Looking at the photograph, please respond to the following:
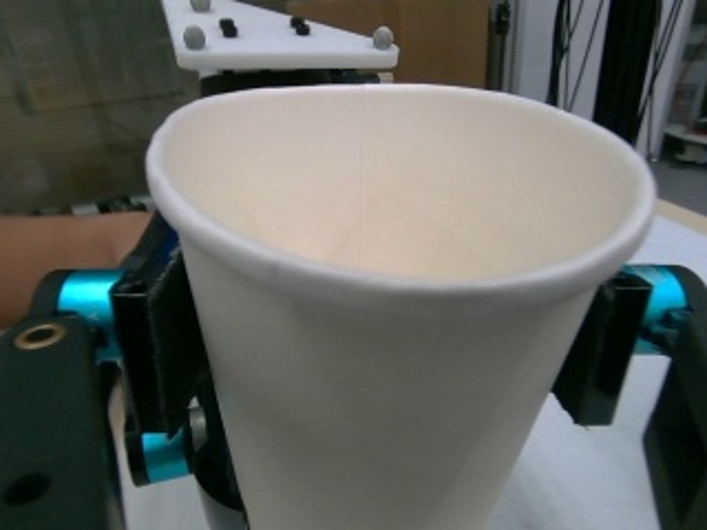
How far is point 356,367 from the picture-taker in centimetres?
5.3

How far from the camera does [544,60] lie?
1843 mm

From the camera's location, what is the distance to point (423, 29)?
177.3 cm

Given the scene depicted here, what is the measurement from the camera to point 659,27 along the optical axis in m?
1.32

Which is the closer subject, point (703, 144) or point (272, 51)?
point (272, 51)

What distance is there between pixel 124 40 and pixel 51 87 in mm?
282

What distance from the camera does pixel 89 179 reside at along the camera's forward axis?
1641 mm

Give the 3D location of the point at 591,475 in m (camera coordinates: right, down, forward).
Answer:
(0.116, 0.104, 0.242)

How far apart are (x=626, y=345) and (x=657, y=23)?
4.934 ft

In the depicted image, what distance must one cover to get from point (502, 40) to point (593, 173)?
2096mm

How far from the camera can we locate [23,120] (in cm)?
149.0

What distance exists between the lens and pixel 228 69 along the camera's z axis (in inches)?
5.72

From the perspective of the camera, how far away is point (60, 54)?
57.49 inches

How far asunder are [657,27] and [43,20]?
68.50 inches

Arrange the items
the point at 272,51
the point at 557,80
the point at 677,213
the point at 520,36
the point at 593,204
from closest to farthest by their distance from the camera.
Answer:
the point at 593,204 < the point at 272,51 < the point at 677,213 < the point at 557,80 < the point at 520,36

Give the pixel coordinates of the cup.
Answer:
(383, 420)

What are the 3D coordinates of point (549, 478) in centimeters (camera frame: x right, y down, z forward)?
(9.6, 10.5, 24.3)

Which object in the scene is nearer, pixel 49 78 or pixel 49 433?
pixel 49 433
